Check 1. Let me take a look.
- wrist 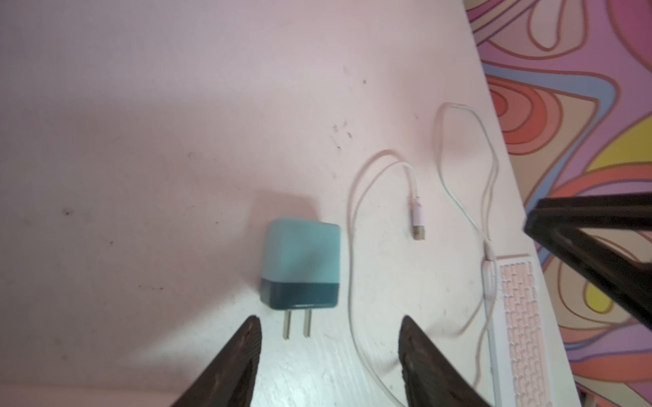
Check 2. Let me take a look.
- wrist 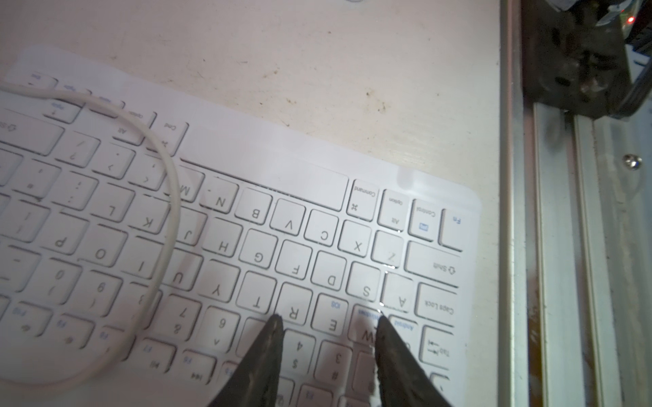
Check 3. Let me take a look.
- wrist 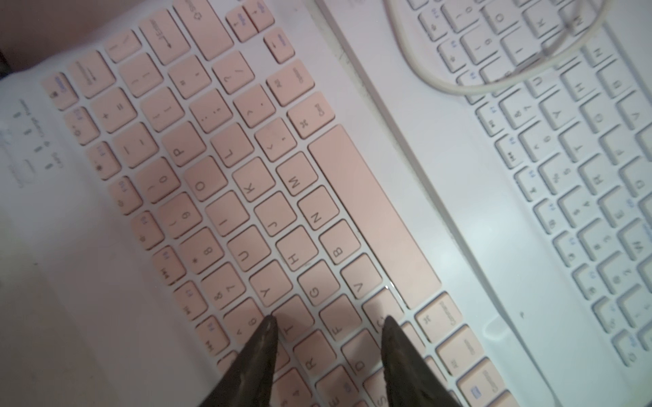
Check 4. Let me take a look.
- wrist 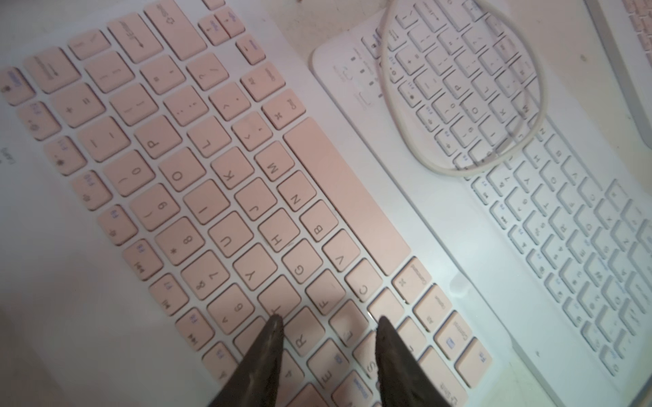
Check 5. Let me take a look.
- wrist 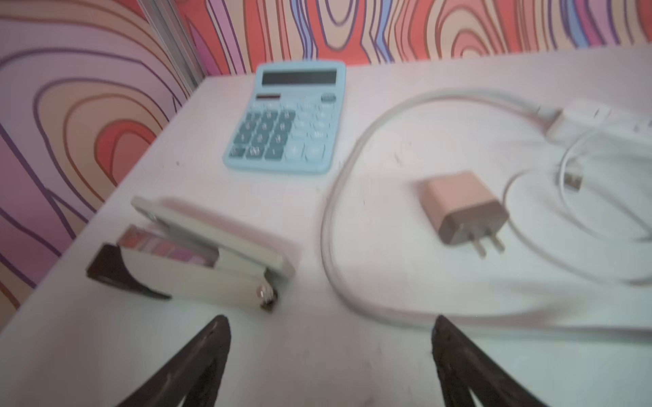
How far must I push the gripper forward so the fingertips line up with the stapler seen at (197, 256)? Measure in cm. 6.0cm
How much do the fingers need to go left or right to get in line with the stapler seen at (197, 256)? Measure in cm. left: 8.9cm
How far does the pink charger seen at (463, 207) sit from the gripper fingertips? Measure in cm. 12.5cm
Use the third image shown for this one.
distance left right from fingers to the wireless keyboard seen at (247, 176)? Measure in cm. left: 3.4cm
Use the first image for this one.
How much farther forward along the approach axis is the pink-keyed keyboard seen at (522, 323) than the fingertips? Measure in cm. 12.8cm
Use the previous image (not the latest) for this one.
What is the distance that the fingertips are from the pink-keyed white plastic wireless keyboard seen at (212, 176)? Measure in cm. 7.9cm
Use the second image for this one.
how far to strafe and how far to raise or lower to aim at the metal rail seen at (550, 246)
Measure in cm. right: 12.4cm, up: 1.0cm
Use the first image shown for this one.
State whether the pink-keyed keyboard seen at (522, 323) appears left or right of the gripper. right
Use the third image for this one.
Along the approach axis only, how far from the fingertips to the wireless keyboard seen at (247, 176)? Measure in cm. 2.9cm
